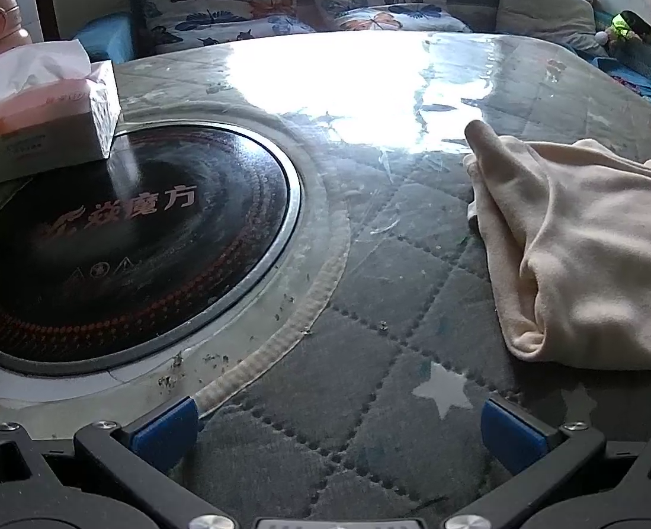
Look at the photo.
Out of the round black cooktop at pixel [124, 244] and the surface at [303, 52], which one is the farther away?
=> The surface at [303, 52].
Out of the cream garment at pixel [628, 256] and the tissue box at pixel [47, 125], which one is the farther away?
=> The tissue box.
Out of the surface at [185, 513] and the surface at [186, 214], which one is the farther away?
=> The surface at [186, 214].
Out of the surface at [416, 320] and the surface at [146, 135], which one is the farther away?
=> The surface at [146, 135].
